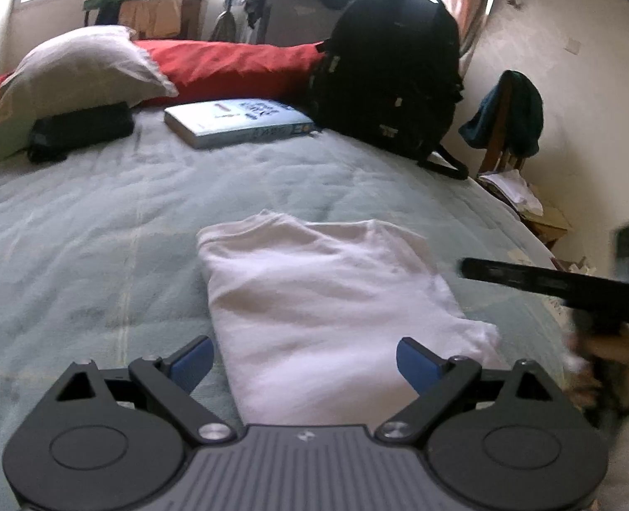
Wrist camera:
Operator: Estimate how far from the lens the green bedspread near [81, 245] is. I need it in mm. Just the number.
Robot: 245
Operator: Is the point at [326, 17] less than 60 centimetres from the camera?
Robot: No.
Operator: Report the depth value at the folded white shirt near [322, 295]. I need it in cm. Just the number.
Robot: 23.7
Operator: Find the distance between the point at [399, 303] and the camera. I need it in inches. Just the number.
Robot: 9.7
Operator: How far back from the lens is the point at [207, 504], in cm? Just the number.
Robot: 3.7
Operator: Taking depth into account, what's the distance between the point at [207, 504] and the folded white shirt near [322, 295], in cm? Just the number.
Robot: 20.1
